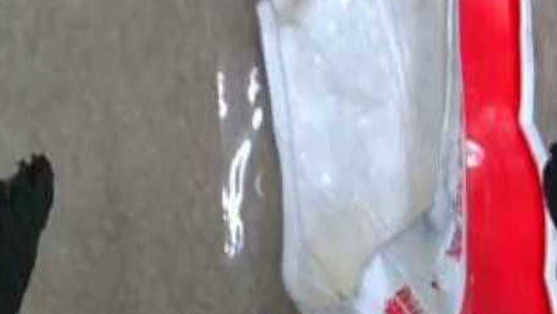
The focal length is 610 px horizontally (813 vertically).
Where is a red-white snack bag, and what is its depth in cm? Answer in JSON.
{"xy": [396, 18], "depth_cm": 18.9}
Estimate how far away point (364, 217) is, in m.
0.19
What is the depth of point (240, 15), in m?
0.21
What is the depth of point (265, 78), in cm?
21.1
